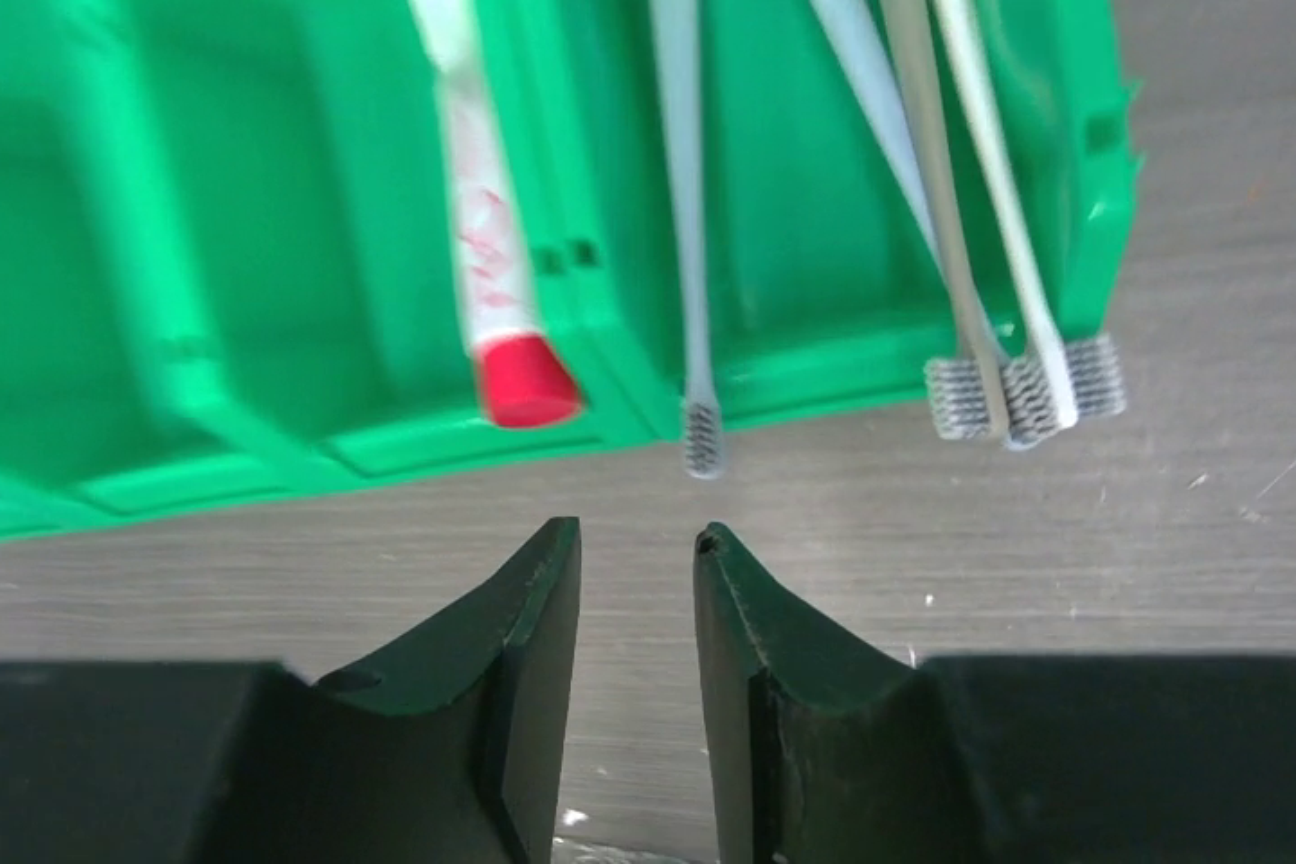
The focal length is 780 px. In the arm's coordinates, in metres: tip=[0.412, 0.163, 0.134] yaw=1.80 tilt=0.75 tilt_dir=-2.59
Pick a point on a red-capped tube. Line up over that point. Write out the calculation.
Red-capped tube: at (479, 234)
Going straight down, the gripper lands at: (700, 471)
Error right in the picture ≈ -0.063 m
Error up in the picture ≈ 0.063 m
Picture right, in the arm's axes = (cos(yaw), sin(yaw)) = (cos(1.80), sin(1.80)) = (-0.227, 0.974)
Picture up, in the arm's axes = (-sin(yaw), cos(yaw)) = (-0.974, -0.227)
Move = error right × picture right + error up × picture up = -0.063 × (-0.227, 0.974) + 0.063 × (-0.974, -0.227) = (-0.047, -0.076) m
Target = tip + move = (0.412, 0.163) + (-0.047, -0.076) = (0.365, 0.087) m
Length of the move = √((-0.047)² + (-0.076)²) = 0.089 m
Lined up to begin with (within 0.02 m)? 0.089 ≥ 0.02, so no
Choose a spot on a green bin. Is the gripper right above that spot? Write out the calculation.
Green bin: at (164, 272)
Going straight down, the gripper lands at: (700, 471)
Error right in the picture ≈ -0.150 m
Error up in the picture ≈ 0.053 m
Picture right, in the arm's axes = (cos(yaw), sin(yaw)) = (cos(1.80), sin(1.80)) = (-0.227, 0.974)
Picture up, in the arm's axes = (-sin(yaw), cos(yaw)) = (-0.974, -0.227)
Move = error right × picture right + error up × picture up = -0.150 × (-0.227, 0.974) + 0.053 × (-0.974, -0.227) = (-0.018, -0.158) m
Target = tip + move = (0.412, 0.163) + (-0.018, -0.158) = (0.394, 0.005) m
Length of the move = √((-0.018)² + (-0.158)²) = 0.159 m
Lined up (within 0.02 m)? 0.159 ≥ 0.02, so no
